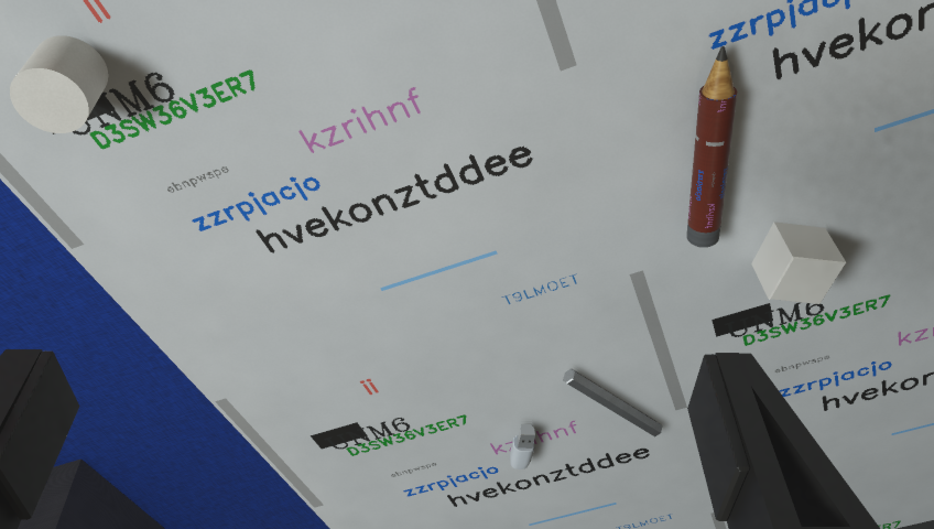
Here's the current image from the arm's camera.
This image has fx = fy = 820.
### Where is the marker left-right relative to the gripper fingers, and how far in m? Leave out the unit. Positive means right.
0.109

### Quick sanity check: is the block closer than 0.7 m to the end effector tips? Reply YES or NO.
YES

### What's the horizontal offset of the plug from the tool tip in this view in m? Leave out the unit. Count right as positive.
0.043

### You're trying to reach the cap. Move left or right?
left

